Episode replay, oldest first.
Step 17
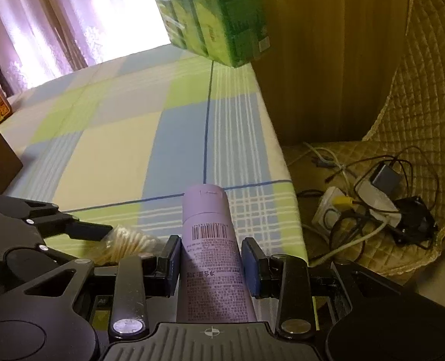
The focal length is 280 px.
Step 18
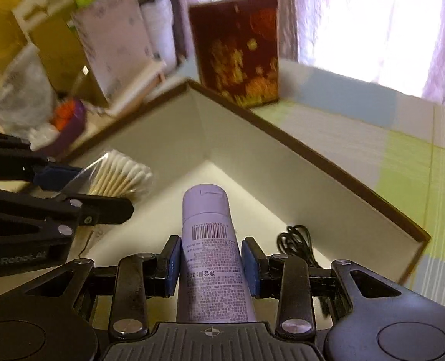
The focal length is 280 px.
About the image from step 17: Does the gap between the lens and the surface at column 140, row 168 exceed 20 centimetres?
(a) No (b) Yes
b
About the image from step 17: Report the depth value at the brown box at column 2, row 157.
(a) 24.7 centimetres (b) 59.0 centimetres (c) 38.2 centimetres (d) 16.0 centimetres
c
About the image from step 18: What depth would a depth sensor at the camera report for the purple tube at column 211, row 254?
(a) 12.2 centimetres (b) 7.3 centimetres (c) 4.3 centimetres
a
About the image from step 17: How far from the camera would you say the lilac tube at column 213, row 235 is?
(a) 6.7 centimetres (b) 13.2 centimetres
b
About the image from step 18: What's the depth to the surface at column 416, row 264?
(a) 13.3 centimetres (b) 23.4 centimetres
a
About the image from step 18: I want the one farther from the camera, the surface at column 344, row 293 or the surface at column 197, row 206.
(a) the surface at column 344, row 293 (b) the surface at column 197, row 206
b
